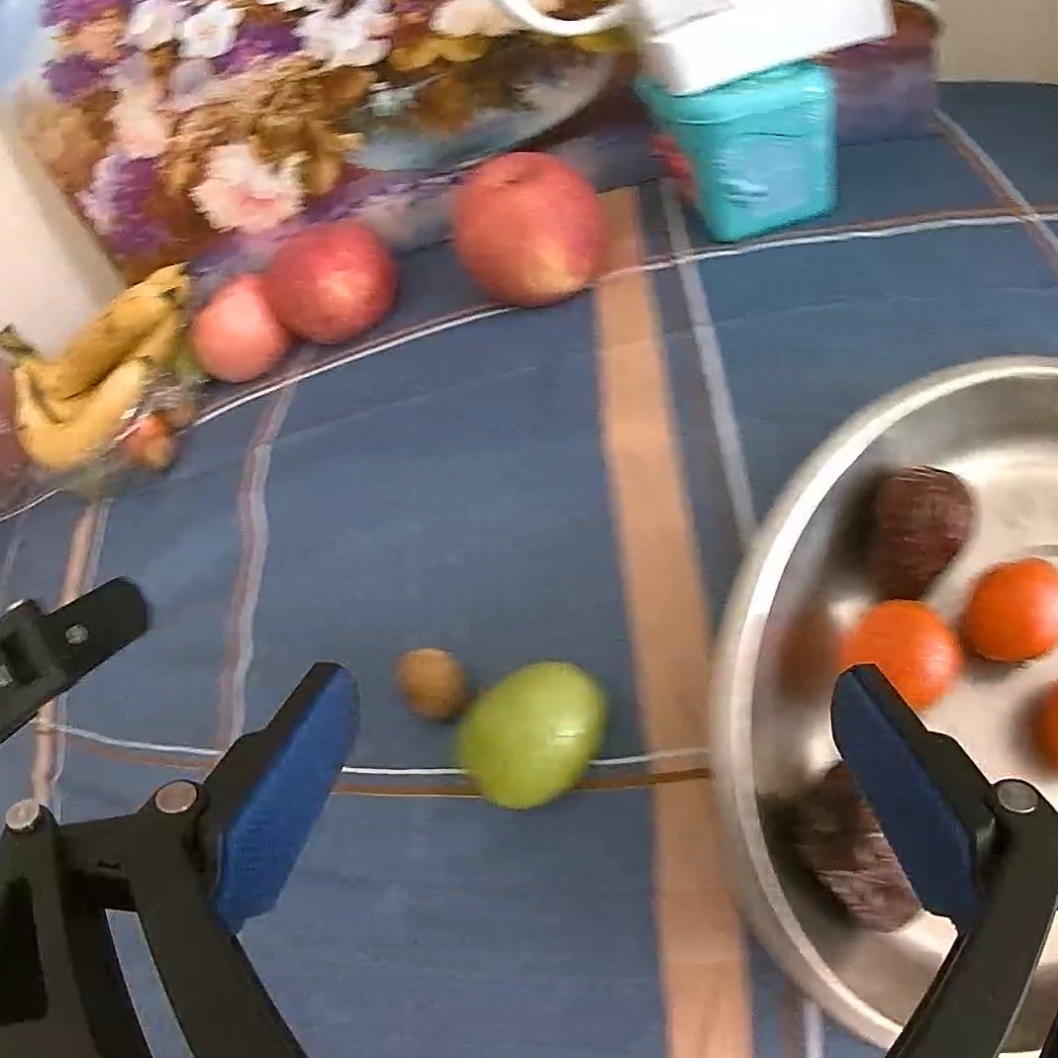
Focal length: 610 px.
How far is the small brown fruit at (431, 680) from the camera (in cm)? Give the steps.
Physical span ≈ 2.7 cm
Opposite edges: (418, 649), (450, 720)
Apparent span = √((450 − 418)² + (720 − 649)²) = 78 px
Distance from the camera = focal length × physical span ÷ apparent span = 610 × 2.7 ÷ 78 = 21.1 cm
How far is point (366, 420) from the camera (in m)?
0.289
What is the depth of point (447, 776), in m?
0.198
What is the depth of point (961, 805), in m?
0.064
